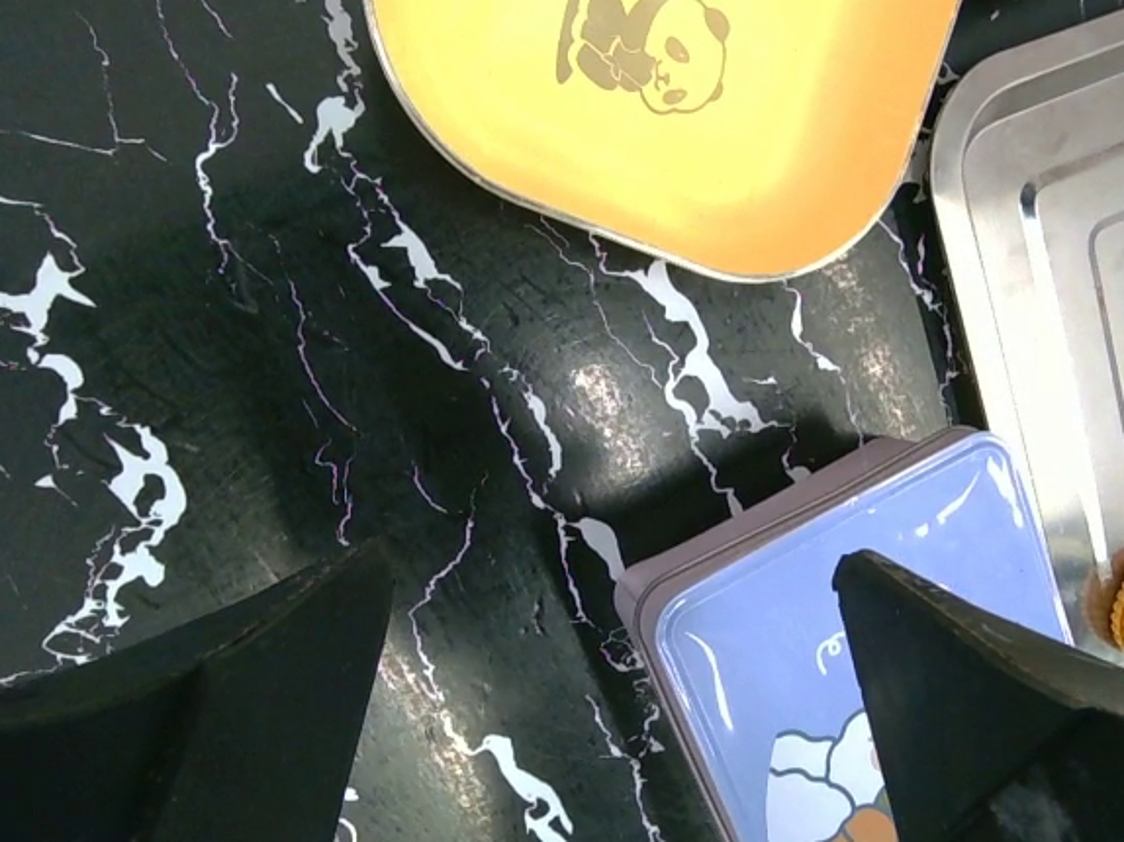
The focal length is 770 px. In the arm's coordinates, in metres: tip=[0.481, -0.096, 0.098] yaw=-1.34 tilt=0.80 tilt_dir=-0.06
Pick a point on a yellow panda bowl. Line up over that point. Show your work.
Yellow panda bowl: pixel (666, 104)
Going straight down, the gripper lands at: (541, 497)
Offset right in the image ≈ 0.034 m
Offset up in the image ≈ 0.113 m
Image right, in the arm's axes = (cos(yaw), sin(yaw)) = (cos(-1.34), sin(-1.34)) = (0.229, -0.973)
Image up, in the arm's axes = (-sin(yaw), cos(yaw)) = (0.973, 0.229)
Move = offset right * image right + offset up * image up = 0.034 * (0.229, -0.973) + 0.113 * (0.973, 0.229) = (0.118, -0.007) m
Target = tip + move = (0.481, -0.096) + (0.118, -0.007) = (0.599, -0.103) m
Distance to move = sqrt(0.118^2 + (-0.007)^2) = 0.118 m
Already lined up (within 0.02 m)? 0.118 >= 0.02, so no
